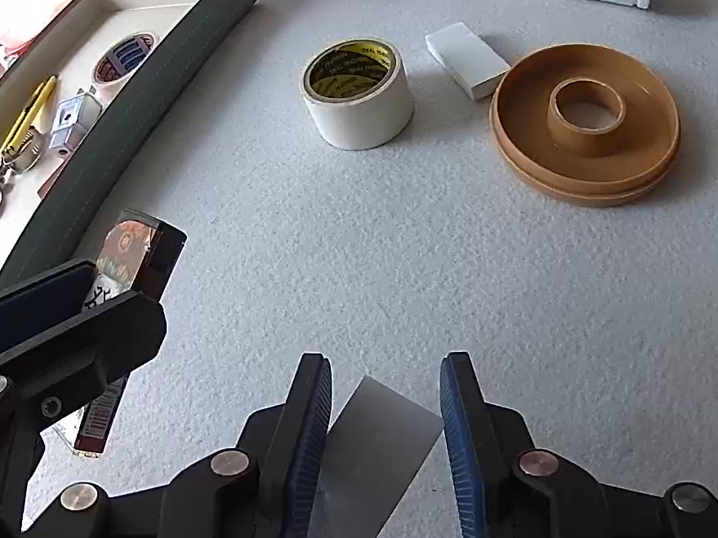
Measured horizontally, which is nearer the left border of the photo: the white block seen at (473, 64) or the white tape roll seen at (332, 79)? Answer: The white tape roll
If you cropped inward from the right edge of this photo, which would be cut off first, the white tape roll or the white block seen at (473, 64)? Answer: The white block
